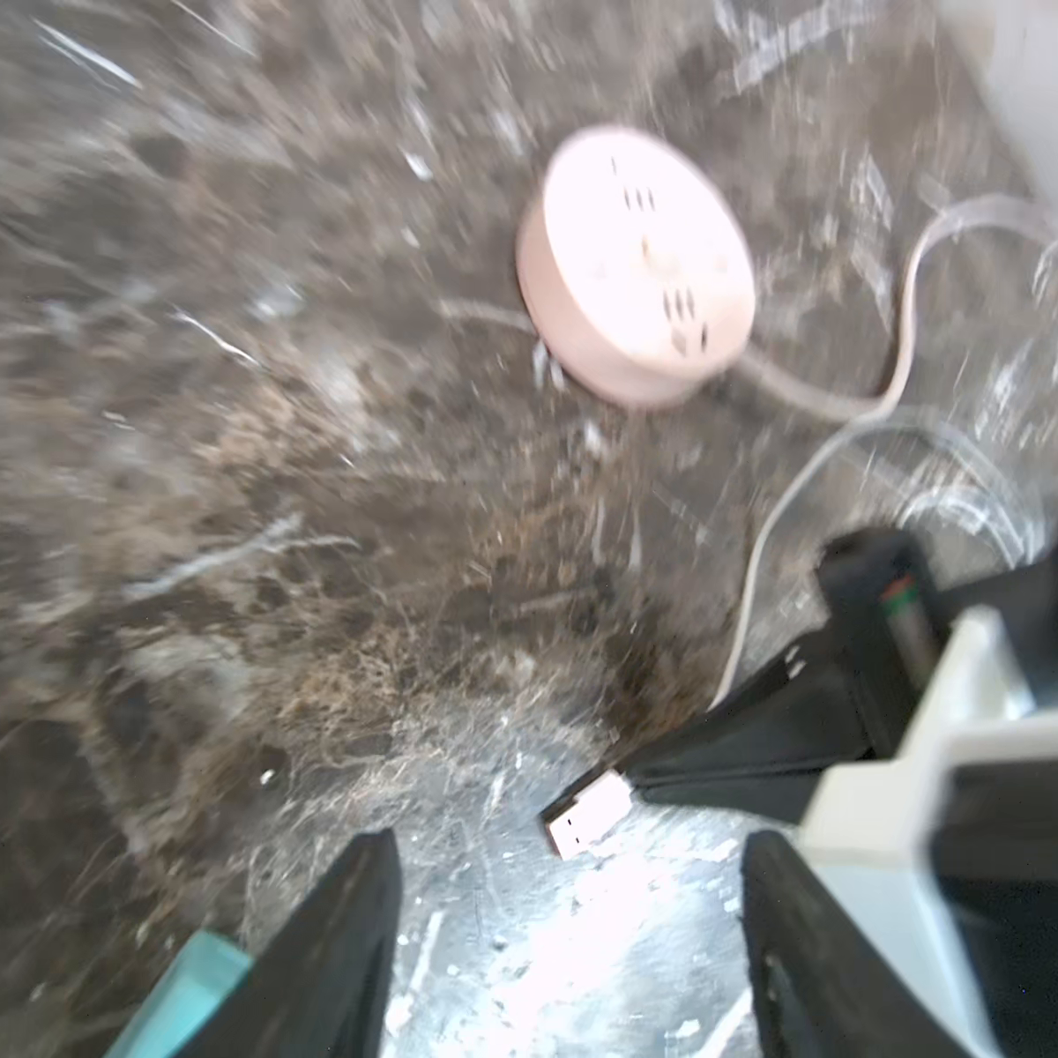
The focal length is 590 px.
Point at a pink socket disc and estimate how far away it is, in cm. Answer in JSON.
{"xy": [637, 266], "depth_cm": 23.1}
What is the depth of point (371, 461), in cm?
19.7
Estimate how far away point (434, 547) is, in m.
0.199
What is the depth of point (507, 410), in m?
0.224
